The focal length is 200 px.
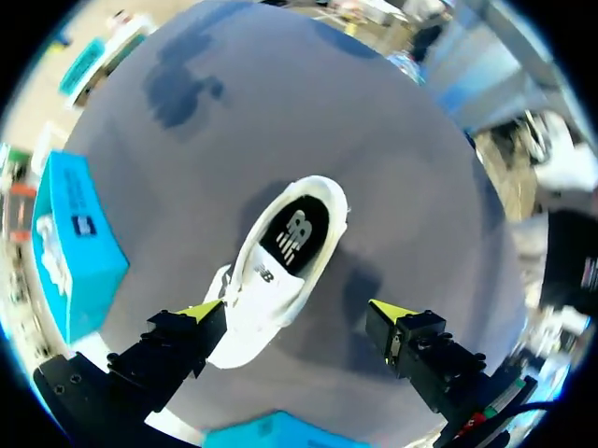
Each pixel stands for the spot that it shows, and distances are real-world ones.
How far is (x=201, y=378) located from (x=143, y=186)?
37.7 cm

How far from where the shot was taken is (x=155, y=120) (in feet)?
0.864

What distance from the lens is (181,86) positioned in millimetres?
262

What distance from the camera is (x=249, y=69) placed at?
0.261 meters

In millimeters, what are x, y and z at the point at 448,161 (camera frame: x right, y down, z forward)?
(267, -120, 260)

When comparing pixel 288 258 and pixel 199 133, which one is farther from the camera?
pixel 199 133

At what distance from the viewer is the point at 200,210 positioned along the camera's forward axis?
0.868 ft

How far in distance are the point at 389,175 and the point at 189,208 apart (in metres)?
0.301

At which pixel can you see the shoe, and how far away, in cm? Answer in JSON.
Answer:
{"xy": [280, 270], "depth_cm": 16.6}

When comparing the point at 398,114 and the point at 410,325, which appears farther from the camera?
the point at 398,114

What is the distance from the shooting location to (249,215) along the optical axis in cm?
26.4

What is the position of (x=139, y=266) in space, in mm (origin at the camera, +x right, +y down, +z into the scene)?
(-283, 68, 266)

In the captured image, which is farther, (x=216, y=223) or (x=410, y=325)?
(x=216, y=223)

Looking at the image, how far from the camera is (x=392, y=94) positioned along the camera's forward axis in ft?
0.851

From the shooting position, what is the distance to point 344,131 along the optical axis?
26.2 cm

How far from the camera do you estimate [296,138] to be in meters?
0.262

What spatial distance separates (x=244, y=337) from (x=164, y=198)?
242 millimetres

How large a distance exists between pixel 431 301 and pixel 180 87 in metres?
0.609
